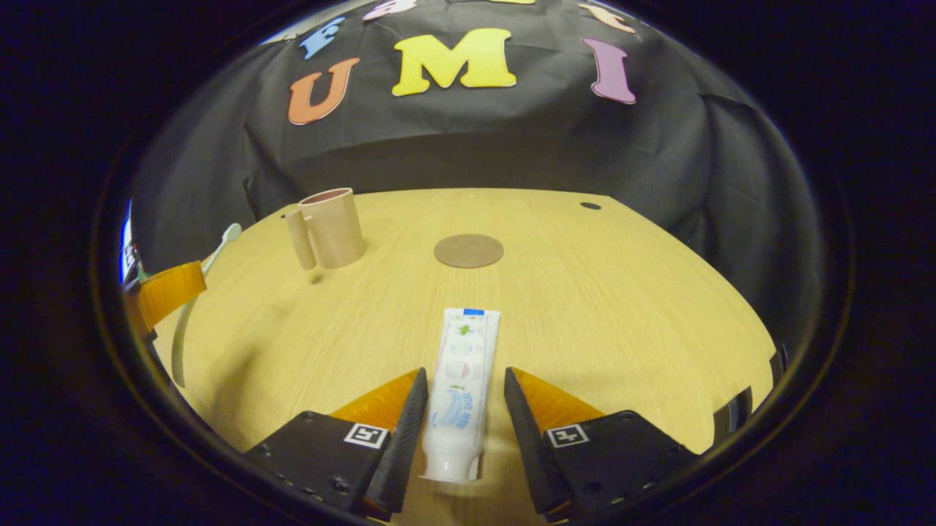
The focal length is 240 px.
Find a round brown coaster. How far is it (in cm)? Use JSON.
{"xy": [466, 250], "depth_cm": 32.9}
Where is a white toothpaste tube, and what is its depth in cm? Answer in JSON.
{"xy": [453, 429], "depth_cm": 11.0}
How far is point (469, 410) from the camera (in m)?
0.124
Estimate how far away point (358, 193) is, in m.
0.668
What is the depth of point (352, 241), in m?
0.297
